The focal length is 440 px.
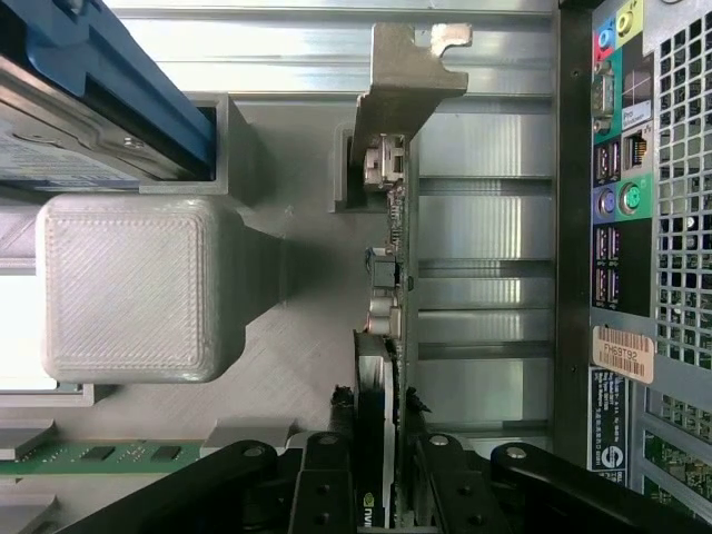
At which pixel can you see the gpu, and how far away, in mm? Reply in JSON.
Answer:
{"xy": [392, 261], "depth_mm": 135}

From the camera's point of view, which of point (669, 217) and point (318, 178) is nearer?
point (669, 217)

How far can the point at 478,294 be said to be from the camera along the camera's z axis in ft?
0.698

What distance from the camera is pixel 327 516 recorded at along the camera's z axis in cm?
7.4

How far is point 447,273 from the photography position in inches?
8.36

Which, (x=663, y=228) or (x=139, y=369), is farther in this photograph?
(x=663, y=228)

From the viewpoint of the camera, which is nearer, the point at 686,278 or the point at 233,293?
the point at 233,293

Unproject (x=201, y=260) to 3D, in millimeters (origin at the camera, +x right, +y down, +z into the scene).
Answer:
(-22, -2, 64)

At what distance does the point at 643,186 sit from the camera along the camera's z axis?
16.2 centimetres

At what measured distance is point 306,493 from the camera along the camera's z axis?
81mm

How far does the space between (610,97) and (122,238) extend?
0.193 meters

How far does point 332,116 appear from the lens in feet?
0.674

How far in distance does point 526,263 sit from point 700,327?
82 millimetres

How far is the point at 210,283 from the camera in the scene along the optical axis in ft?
0.212

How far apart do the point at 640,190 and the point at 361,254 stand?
0.116m

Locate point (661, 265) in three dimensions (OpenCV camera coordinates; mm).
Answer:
(109, -2, 155)

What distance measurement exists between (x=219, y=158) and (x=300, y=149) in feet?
0.166

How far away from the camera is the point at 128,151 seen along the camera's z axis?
12.4 cm
